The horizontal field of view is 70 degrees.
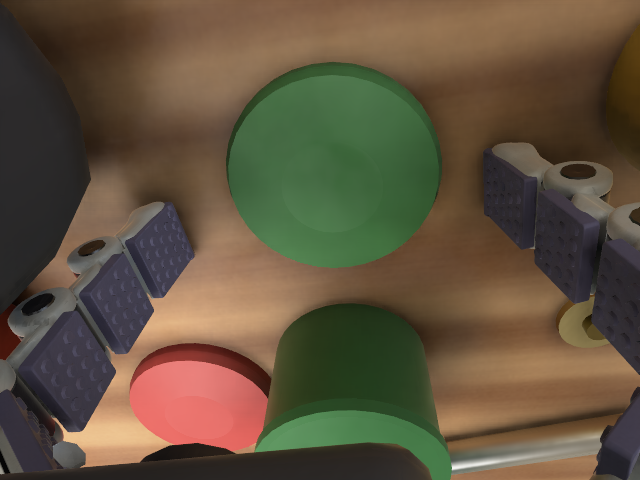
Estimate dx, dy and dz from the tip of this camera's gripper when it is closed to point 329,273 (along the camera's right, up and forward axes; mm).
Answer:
(-1, -24, 15)

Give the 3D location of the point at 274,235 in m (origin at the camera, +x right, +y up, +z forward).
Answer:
(-0.015, 0.001, 0.146)

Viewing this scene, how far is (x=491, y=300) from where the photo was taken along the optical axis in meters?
0.17

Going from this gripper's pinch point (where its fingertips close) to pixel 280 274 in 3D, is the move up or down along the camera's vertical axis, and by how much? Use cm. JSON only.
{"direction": "down", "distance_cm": 2.5}

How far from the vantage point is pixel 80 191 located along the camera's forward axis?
0.12 m

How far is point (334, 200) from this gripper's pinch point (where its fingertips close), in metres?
0.01

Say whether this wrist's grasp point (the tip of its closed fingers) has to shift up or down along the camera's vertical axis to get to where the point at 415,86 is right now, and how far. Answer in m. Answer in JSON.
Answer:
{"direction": "up", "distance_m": 0.031}

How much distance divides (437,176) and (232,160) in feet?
0.20

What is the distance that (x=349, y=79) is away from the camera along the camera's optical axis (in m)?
0.12

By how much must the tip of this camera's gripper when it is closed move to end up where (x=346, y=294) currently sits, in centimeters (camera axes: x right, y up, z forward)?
(0.6, -3.2, 2.0)

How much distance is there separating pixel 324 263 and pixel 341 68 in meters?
0.06

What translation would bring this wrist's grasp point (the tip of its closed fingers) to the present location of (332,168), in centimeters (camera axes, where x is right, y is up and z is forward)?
(-0.1, 0.8, -2.0)

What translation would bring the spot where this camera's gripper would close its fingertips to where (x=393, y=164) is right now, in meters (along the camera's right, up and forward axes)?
(0.017, 0.009, -0.021)

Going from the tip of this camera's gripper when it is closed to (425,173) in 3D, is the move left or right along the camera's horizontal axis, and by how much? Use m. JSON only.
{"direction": "right", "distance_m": 0.027}

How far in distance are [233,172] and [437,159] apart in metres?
0.06

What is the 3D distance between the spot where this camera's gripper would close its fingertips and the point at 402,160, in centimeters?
3.0

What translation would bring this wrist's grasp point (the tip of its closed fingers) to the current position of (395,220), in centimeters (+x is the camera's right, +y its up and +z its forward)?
(1.9, -0.6, -1.0)

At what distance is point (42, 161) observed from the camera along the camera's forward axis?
0.317 ft

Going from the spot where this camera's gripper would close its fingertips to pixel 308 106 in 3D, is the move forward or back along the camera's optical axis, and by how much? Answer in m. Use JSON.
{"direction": "back", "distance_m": 0.027}

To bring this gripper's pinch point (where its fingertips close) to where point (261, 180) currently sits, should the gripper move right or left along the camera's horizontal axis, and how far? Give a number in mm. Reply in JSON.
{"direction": "left", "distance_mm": 21}
